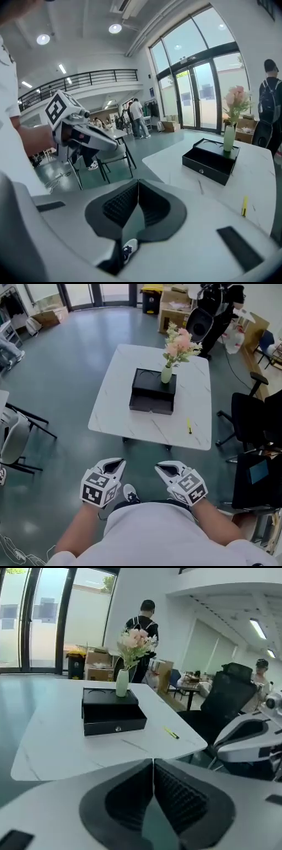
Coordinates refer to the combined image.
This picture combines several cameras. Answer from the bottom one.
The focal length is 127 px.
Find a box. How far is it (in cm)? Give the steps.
Position in the image: (113, 713)
Edge pixels: (81, 712), (142, 712)
Size in the image = 142 - 81 = 61 px
Actual size ≈ 25.3 cm
Depth = focal length * actual size / size in the image = 127 * 25.3 / 61 = 52.7 cm
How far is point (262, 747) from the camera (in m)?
0.130
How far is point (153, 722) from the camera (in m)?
0.590
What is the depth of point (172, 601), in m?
2.784
